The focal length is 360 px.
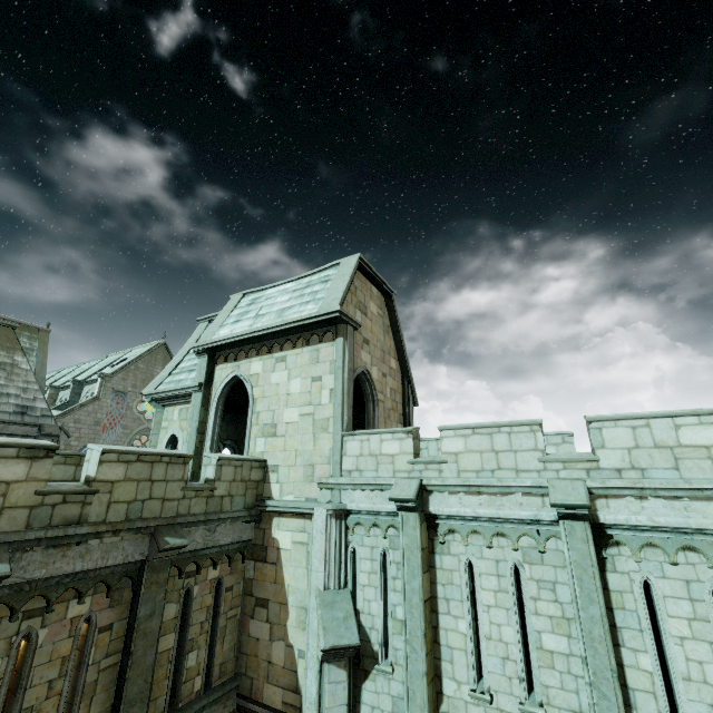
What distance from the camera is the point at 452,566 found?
8219 millimetres

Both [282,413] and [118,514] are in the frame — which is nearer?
[118,514]

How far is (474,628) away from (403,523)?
2.57 m

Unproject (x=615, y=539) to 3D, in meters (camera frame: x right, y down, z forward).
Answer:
(5.03, 3.56, 6.92)

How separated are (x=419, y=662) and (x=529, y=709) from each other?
2.12 m

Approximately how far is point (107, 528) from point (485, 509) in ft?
26.2

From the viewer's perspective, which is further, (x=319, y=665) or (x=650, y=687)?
(x=319, y=665)

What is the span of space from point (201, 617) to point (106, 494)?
4289mm

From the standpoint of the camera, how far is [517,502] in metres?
7.76

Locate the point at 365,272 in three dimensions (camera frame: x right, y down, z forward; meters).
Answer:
(0.37, -3.26, 13.82)

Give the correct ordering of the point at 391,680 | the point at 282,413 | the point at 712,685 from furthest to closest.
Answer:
1. the point at 282,413
2. the point at 391,680
3. the point at 712,685

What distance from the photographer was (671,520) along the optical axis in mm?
6477

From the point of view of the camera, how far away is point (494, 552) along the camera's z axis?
7.90 metres

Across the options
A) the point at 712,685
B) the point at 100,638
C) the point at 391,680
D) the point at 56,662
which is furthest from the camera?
the point at 391,680

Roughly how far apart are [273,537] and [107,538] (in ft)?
14.8

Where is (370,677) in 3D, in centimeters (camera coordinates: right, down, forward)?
(33, 757, 840)

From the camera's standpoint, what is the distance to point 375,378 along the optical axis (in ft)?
44.7

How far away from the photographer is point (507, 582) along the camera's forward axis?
7.62 meters

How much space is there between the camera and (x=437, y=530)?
854cm

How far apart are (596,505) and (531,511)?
120 centimetres

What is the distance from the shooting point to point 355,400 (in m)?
16.7

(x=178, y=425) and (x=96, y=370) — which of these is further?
(x=96, y=370)

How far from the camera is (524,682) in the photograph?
23.1 ft
